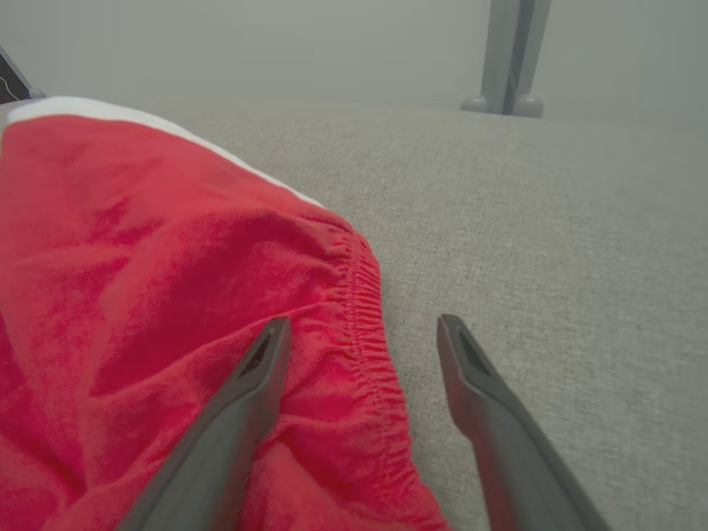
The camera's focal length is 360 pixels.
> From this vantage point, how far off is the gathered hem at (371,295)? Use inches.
5.0 in
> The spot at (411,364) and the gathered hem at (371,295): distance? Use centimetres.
3.3 cm
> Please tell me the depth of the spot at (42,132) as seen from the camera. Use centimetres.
11.5 cm
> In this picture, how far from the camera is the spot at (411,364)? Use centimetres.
13.6 cm
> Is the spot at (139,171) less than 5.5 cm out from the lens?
Nope
